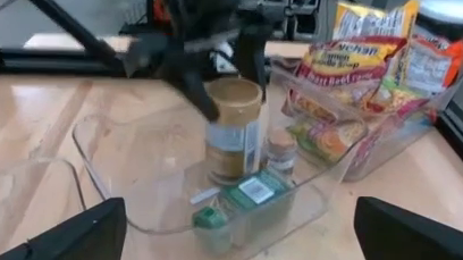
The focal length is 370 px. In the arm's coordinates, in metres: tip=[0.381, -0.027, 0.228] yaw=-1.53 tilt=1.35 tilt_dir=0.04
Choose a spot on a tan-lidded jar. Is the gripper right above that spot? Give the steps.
Tan-lidded jar: pixel (235, 128)
Going straight down, the gripper lands: below the image
Offset right in the image ≈ 0.022 m
Offset up in the image ≈ 0.233 m
Image right, in the arm's axes = (cos(yaw), sin(yaw)) = (cos(-1.53), sin(-1.53)) = (0.041, -0.999)
Image up, in the arm's axes = (-sin(yaw), cos(yaw)) = (0.999, 0.041)
Move = offset right × image right + offset up × image up = 0.022 × (0.041, -0.999) + 0.233 × (0.999, 0.041) = (0.234, -0.012) m
New position = tip + move = (0.381, -0.027) + (0.234, -0.012) = (0.615, -0.039) m
Distance to move = √(0.234² + (-0.012)²) = 0.234 m
Lined up (within 0.02 m)? 0.234 ≥ 0.02, so no
